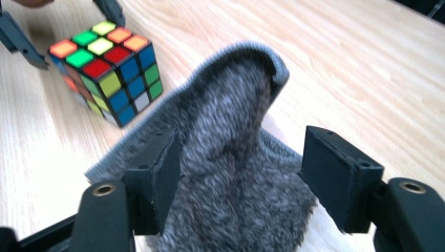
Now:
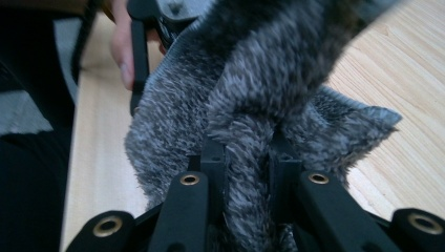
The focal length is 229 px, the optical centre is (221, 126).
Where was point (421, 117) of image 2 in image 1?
[281, 43]
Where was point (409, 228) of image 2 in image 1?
on the gripper
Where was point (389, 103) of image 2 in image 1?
[258, 36]
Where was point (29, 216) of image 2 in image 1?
out of view
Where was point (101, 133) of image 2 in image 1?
out of view
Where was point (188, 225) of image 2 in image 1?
on the gripper
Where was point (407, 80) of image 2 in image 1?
[272, 19]
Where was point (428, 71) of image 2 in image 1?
[288, 11]
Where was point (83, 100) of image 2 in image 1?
out of view
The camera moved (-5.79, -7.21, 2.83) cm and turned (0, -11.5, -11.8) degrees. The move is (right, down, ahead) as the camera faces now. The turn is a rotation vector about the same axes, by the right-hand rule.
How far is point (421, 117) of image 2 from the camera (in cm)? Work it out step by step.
Same point in image 1: (281, 43)
Lens distortion: small
With the camera's turn undone = (281, 43) rotated by (0, 11.5, 11.8) degrees = (351, 56)
Parallax in x = 351 - 421 = -70 px
Pixels from centre = 351 - 221 = 130 px
Depth = (focal length * move right - pixels from centre * move ahead) / parallax = (229 * (-5.79) - 130 * 2.83) / (-70) = (-1325.91 - 367.9) / (-70) = -1693.81 / (-70) = 24.2 cm
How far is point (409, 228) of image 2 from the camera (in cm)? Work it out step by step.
Same point in image 1: it moves with the camera, so can't triangulate
Estimated depth: about 5.4 cm
